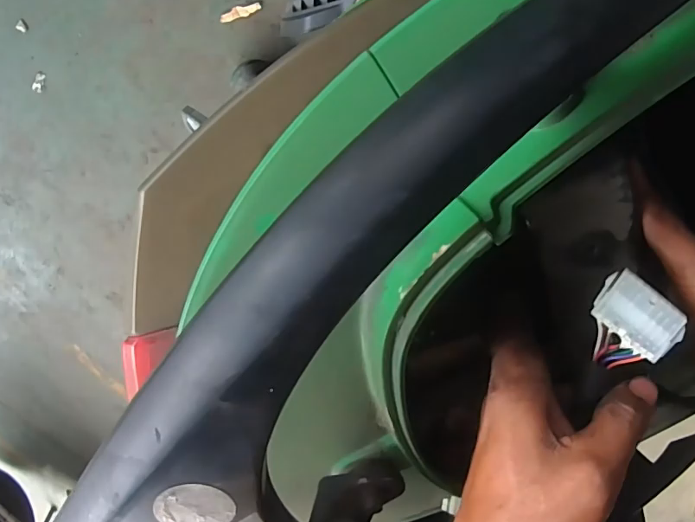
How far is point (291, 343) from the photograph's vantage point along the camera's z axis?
153 mm

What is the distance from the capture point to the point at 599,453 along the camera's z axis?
176 millimetres

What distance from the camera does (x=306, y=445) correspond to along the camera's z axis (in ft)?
0.88

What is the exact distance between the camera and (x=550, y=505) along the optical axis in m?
0.17

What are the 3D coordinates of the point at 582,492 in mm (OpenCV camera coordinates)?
(86, 85, 170)

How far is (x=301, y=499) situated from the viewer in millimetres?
281

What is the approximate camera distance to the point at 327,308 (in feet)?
0.50

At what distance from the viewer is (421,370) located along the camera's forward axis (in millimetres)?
286

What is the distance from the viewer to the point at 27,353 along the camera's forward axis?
1.45 m

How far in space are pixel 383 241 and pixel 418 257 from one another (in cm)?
5.9

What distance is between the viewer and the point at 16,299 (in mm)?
1337

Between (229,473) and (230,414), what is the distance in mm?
26

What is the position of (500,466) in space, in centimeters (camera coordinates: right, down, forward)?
(6.0, 8.2, 19.5)

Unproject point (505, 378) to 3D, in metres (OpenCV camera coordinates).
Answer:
(0.065, 0.048, 0.210)
